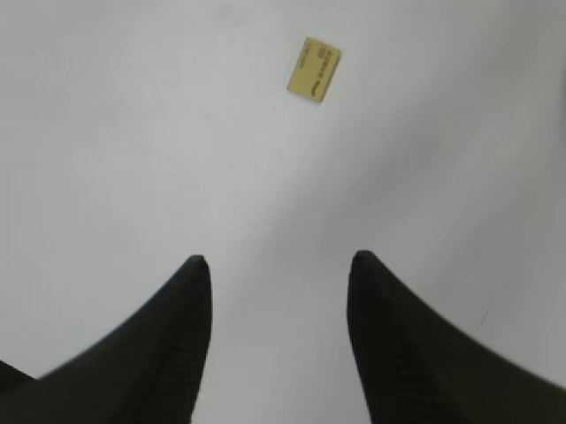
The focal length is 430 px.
How far is it from point (492, 269) over to the eraser at (315, 68)? Give it in cm. Just the number.
17.4

How far is it from point (510, 268) over to point (416, 45)? Give it in cm. Just the number.
15.6

How far is it from point (433, 276) over to point (169, 299)? Give it in cm. Just the number.
23.4

How far is it from point (52, 249) over to point (484, 388)? Give it in cm. Just the number.
29.0

